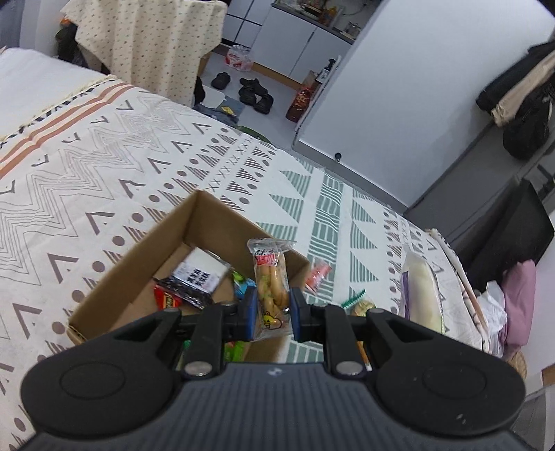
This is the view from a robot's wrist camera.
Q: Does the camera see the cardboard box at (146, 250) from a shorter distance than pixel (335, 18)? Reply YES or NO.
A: YES
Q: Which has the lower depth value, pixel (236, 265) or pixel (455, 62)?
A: Pixel (236, 265)
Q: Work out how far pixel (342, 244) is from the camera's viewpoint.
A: 47.5 cm
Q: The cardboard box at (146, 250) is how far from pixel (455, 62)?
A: 159.9 cm
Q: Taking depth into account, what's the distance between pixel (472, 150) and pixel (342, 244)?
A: 140.8 cm
